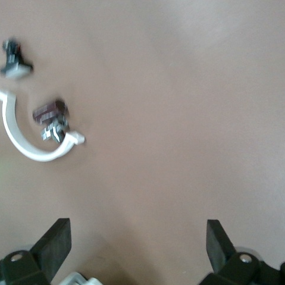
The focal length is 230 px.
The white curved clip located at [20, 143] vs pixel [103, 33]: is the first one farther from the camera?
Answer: yes
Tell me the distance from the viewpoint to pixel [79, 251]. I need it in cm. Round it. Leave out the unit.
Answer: 52
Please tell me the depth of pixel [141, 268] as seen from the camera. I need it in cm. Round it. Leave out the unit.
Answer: 47
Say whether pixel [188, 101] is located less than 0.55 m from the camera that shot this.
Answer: yes
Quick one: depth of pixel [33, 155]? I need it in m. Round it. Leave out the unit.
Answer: 0.47
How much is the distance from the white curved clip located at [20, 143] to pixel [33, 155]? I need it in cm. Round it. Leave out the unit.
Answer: 4
